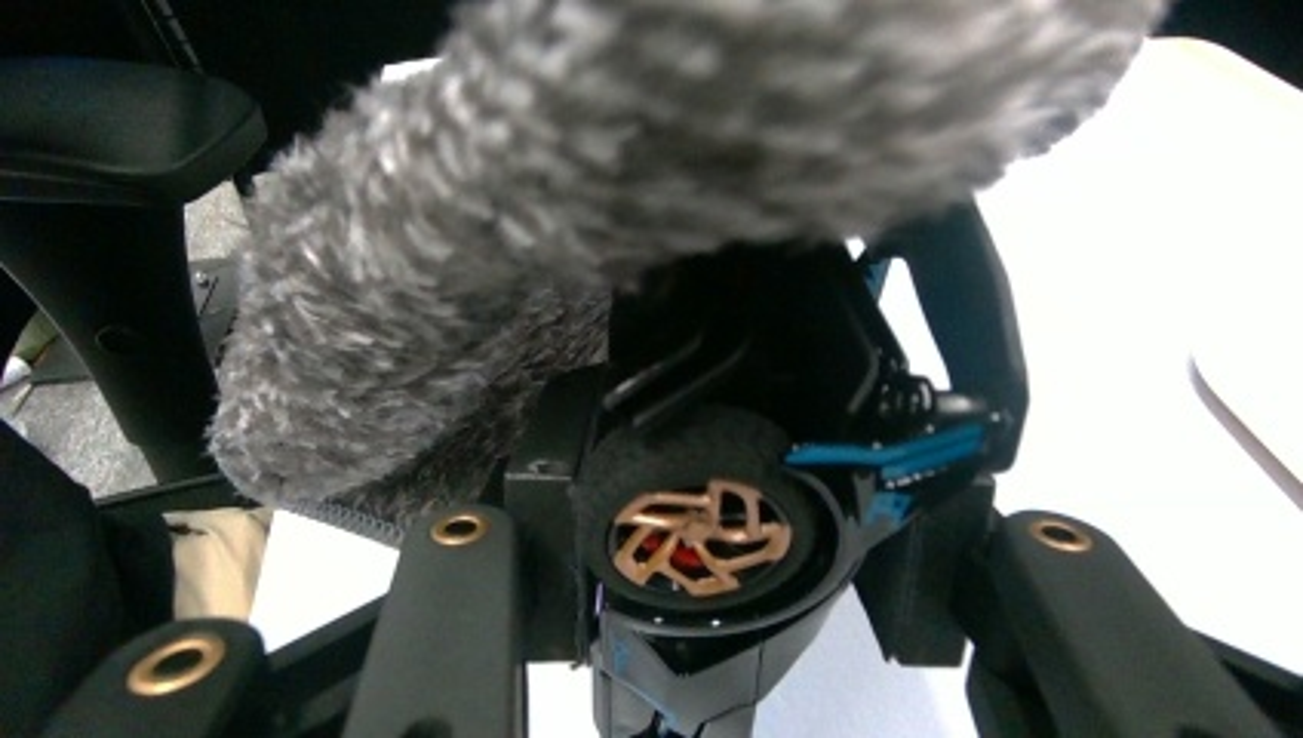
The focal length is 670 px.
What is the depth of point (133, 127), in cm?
30.3
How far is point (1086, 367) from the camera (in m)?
0.247
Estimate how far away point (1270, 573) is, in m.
0.192
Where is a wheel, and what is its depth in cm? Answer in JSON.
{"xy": [692, 508], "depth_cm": 7.3}
